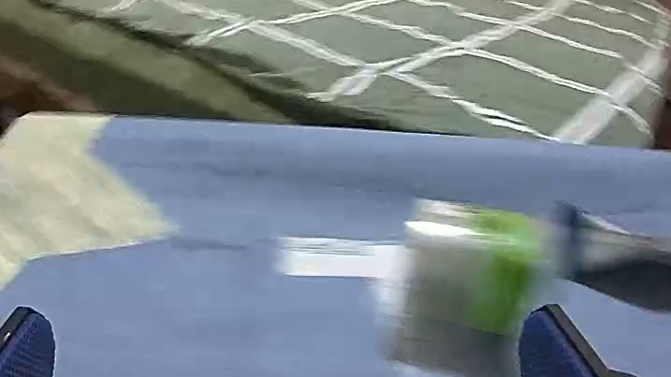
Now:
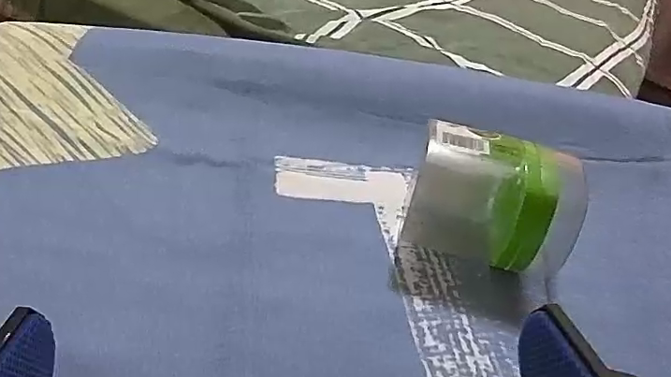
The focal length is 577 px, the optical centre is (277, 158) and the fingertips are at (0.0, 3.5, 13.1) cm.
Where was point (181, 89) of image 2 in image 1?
[193, 178]
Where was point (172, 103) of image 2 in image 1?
[185, 192]
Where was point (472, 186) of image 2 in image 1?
[462, 258]
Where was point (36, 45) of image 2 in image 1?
[61, 138]
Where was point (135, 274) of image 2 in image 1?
[153, 352]
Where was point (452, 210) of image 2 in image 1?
[447, 279]
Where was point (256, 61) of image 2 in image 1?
[263, 146]
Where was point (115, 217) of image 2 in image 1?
[133, 301]
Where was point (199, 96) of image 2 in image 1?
[210, 184]
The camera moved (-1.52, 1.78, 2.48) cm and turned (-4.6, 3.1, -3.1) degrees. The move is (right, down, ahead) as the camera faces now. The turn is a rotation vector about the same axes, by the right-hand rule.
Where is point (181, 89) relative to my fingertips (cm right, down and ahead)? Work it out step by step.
In image 1: (193, 178)
Lens distortion: small
Without the rotation = (193, 178) rotated by (4.6, -3.1, 3.1) degrees = (161, 126)
Shift in y = 126 - 89 = 37 px
Pixels from centre = 126 - 158 = -32 px
Depth = (focal length * move down - pixels from centre * move ahead) / shift = (577 * 1.78 - (-32) * 2.48) / 37 = (1027.06 - (-79.36)) / 37 = 1106.42 / 37 = 29.9 cm
Right of the camera: about -5.1 cm
Down from the camera: about -3.7 cm
From the fingertips = (right, down, depth) - fingertips = (-5.1, -3.7, 29.9) - (0.0, 3.5, 13.1) = (-5.1, -7.2, 16.8) cm
Between the fingers? no
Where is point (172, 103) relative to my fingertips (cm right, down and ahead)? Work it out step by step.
In image 1: (185, 192)
Lens distortion: small
Without the rotation = (185, 192) rotated by (4.6, -3.1, 3.1) degrees = (152, 140)
Shift in y = 140 - 103 = 37 px
Pixels from centre = 140 - 158 = -18 px
Depth = (focal length * move down - pixels from centre * move ahead) / shift = (577 * 1.78 - (-18) * 2.48) / 37 = (1027.06 - (-44.64)) / 37 = 1071.7 / 37 = 29.0 cm
Right of the camera = (x - centre x) * depth / focal length = (172 - 277) * 29.0 / 577 = -5.3 cm
Down from the camera = (y - centre y) * depth / focal length = (103 - 158) * 29.0 / 577 = -2.8 cm
From the fingertips = (right, down, depth) - fingertips = (-5.3, -2.8, 29.0) - (0.0, 3.5, 13.1) = (-5.3, -6.3, 15.9) cm
Between the fingers? no
